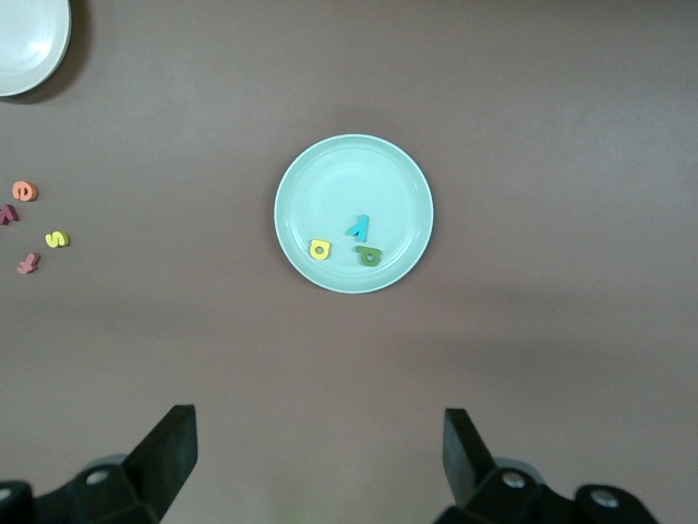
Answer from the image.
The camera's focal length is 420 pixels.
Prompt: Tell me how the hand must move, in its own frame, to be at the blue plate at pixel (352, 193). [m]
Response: Right by 0.016 m, then up by 0.105 m, then forward by 0.393 m.

